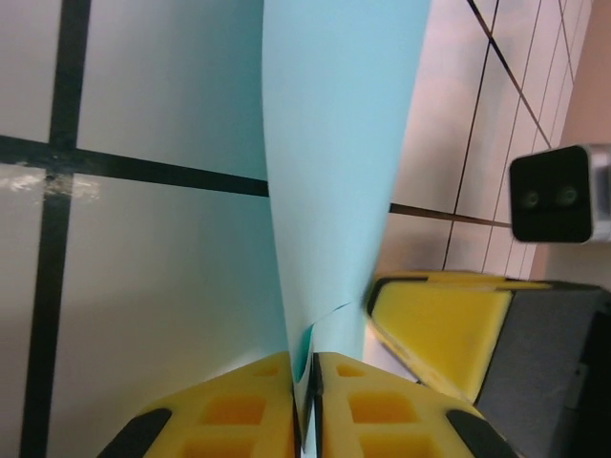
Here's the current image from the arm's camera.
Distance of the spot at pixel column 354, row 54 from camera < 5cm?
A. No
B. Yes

A.

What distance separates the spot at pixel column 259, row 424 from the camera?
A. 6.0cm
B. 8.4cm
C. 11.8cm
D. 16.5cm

A.

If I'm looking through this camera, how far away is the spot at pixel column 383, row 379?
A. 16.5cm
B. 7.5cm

B.

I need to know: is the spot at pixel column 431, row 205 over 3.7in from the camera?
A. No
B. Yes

B.

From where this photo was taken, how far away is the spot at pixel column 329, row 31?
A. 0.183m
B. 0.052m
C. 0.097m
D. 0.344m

C.

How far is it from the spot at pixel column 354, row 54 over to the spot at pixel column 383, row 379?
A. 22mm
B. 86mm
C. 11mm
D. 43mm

B.

